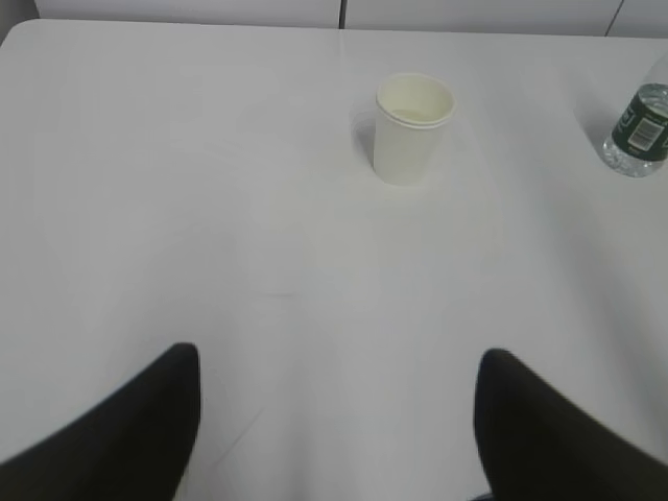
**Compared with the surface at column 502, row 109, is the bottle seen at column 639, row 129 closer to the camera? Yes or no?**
yes

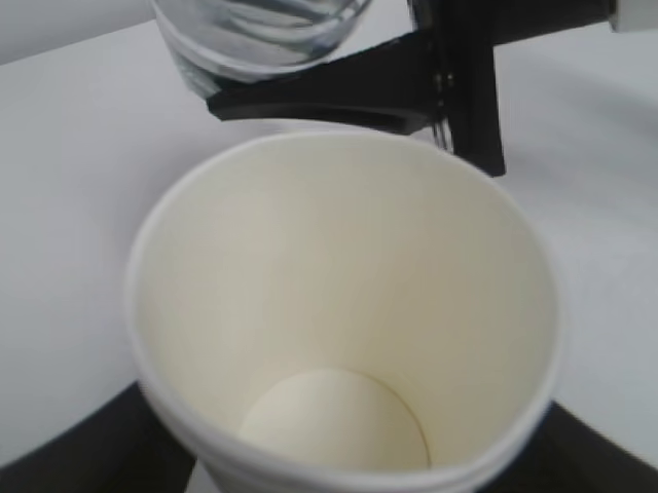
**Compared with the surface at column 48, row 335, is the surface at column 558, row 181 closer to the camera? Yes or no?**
no

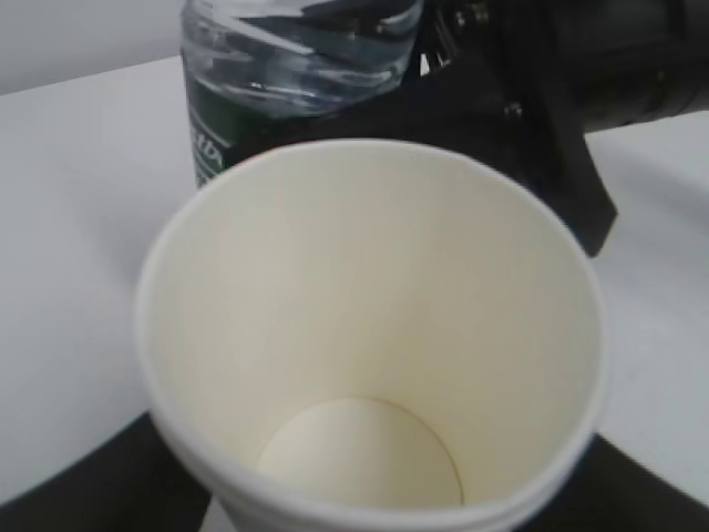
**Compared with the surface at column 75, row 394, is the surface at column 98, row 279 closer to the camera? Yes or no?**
no

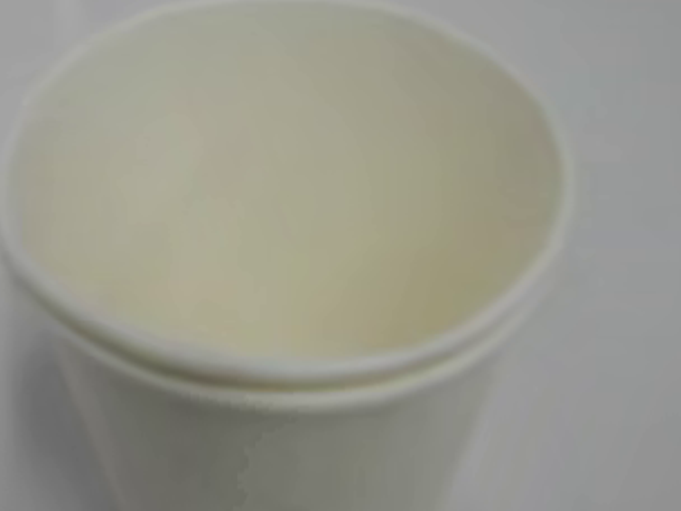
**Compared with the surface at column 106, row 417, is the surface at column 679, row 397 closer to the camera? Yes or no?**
no

